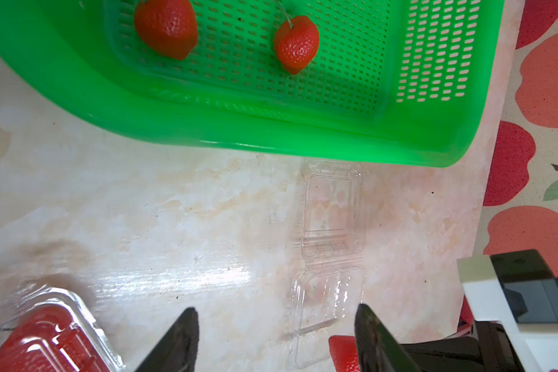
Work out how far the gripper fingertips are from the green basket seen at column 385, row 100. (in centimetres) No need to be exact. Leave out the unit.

30

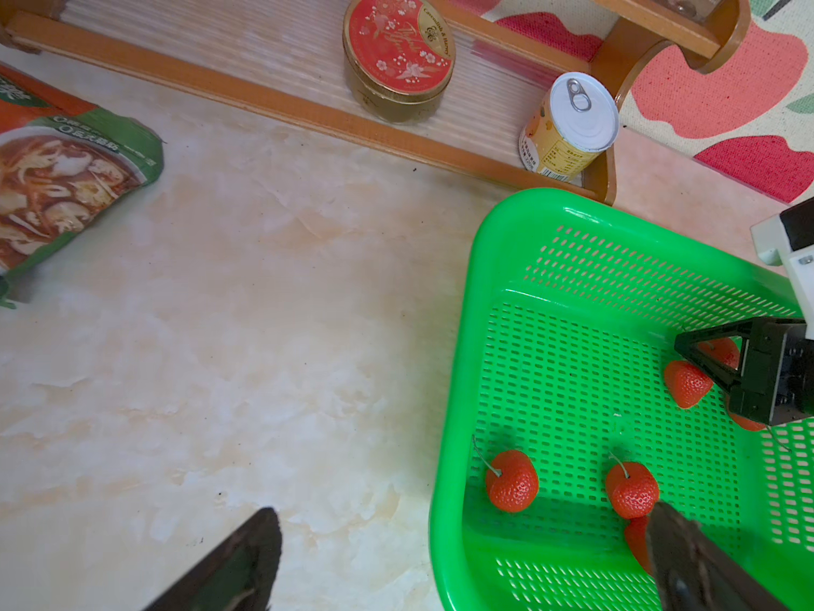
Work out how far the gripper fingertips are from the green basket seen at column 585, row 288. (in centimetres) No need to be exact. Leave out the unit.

26

